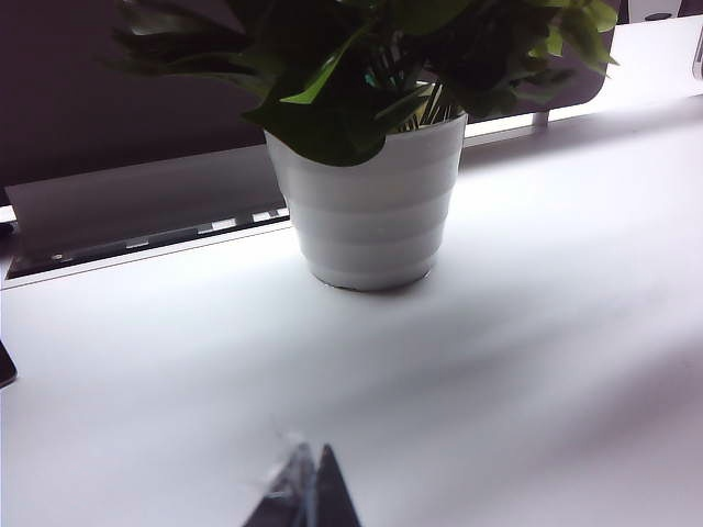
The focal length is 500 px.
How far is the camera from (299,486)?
0.083 metres

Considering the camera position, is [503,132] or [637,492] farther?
[503,132]

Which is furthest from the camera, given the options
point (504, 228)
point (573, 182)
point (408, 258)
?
point (573, 182)

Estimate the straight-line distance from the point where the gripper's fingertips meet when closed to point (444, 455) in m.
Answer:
0.181

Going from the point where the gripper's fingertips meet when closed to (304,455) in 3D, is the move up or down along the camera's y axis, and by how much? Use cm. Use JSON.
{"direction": "down", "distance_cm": 6.2}

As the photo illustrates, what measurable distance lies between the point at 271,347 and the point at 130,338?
0.105 metres

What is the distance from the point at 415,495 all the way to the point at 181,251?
32.0cm

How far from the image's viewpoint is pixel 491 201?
1.715ft

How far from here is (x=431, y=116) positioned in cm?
32.3

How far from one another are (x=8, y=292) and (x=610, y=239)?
0.517m

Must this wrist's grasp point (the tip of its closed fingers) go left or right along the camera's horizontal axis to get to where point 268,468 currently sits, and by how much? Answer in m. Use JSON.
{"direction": "left", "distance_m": 0.038}

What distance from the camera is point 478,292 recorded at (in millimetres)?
382

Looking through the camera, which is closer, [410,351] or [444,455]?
[444,455]

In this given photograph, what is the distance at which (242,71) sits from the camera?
0.250 meters

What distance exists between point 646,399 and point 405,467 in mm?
144

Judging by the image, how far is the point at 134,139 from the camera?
504mm

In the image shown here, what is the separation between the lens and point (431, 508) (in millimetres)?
233

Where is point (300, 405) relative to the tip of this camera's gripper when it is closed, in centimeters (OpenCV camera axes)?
(-2.6, 4.5, 19.8)

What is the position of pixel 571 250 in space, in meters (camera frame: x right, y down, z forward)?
(0.180, -0.012, 0.427)

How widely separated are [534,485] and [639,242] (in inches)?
11.01

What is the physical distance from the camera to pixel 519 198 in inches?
20.64

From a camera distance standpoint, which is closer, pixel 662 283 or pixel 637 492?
pixel 637 492

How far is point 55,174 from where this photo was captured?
48.8 centimetres

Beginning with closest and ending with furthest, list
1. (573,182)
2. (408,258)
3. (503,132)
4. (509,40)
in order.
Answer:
1. (509,40)
2. (408,258)
3. (573,182)
4. (503,132)

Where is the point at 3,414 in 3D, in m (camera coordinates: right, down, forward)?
(-0.214, 0.090, 0.299)

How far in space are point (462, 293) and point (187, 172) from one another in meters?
0.325

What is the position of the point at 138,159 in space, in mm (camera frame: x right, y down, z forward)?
(-227, -108, 512)
